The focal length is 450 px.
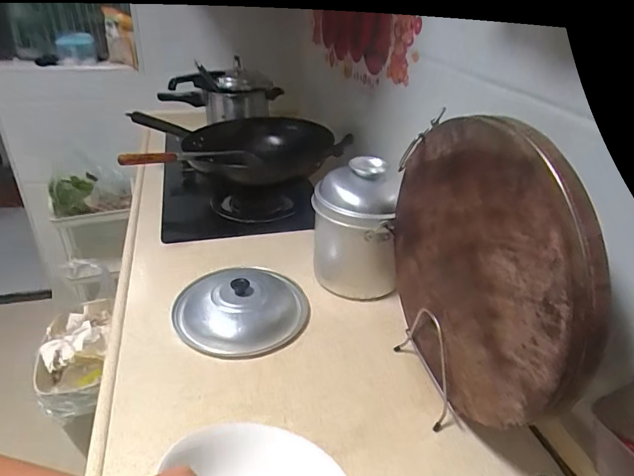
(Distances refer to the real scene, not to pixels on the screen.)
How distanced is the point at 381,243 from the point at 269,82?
146.4 centimetres

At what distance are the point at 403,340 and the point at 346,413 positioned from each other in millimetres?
179

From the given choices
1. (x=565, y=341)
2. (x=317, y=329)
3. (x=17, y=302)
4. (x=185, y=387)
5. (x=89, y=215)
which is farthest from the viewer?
(x=17, y=302)

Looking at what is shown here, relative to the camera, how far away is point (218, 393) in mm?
659

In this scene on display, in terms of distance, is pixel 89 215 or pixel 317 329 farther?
pixel 89 215

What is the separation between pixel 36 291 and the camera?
2436mm

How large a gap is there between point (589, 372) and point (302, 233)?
775 mm

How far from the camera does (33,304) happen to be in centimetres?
240.8

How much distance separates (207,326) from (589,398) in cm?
55.3

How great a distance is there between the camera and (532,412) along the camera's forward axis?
46.4 centimetres

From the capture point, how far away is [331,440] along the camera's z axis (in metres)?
0.59

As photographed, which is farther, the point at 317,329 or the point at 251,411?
the point at 317,329

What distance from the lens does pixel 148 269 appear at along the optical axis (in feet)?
3.36

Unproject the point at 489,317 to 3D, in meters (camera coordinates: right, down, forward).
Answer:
(0.198, 0.091, 0.514)

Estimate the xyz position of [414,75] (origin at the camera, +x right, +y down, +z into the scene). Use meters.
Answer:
(0.206, -0.343, 0.947)

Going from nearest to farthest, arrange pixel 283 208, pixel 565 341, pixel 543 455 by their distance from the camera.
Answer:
pixel 565 341 → pixel 543 455 → pixel 283 208

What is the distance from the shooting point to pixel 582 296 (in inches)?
15.47

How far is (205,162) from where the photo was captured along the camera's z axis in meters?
1.10

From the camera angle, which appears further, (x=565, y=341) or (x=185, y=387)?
(x=185, y=387)

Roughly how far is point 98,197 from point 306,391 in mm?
1609

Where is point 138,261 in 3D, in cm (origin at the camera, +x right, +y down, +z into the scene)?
(-41.1, 5.3, 103.4)

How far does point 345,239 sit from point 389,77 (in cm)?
52.5

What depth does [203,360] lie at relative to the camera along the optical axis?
28.19 inches
